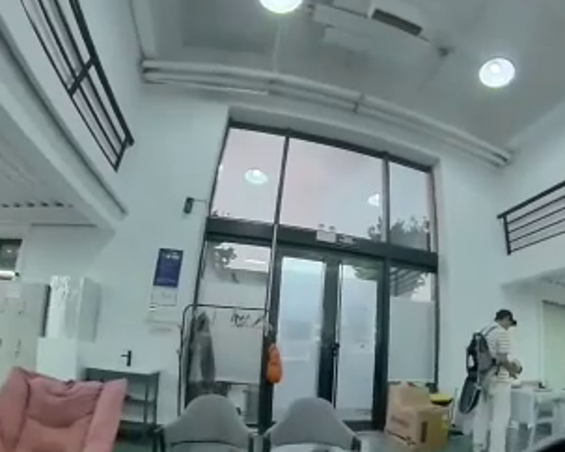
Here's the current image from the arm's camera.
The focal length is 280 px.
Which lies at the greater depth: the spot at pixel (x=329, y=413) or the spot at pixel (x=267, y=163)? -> the spot at pixel (x=267, y=163)
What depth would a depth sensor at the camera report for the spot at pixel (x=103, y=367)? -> about 2.70 meters
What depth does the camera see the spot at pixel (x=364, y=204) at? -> about 4.44 meters
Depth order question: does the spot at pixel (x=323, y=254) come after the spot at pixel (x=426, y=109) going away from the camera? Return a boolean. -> false
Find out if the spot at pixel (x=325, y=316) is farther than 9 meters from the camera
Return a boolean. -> false
